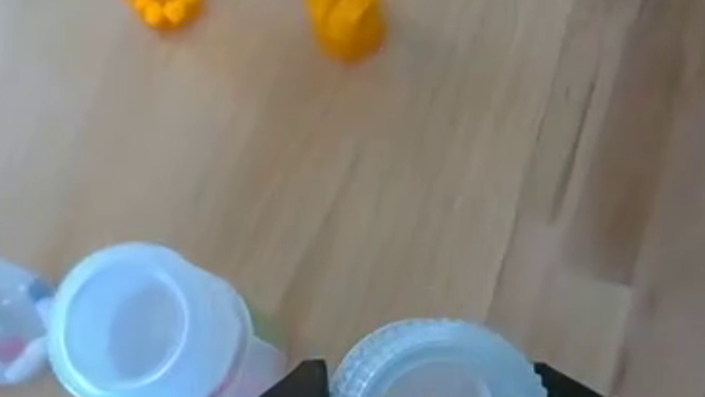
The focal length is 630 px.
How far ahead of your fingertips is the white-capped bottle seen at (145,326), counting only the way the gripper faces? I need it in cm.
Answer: 1.0
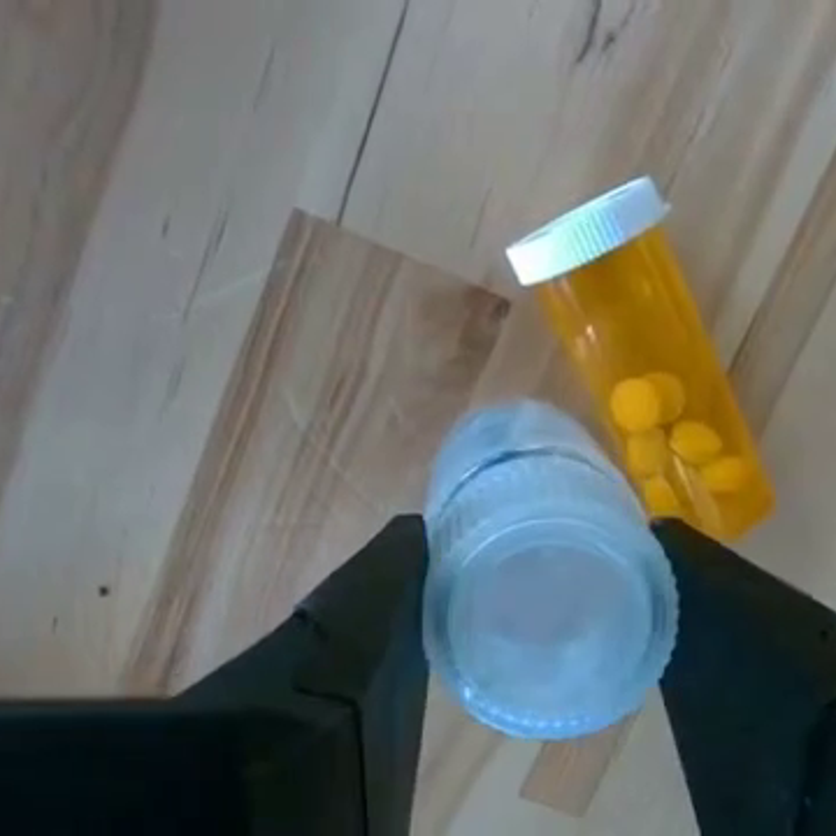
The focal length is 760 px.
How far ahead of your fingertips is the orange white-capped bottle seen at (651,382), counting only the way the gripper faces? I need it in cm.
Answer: 2.7
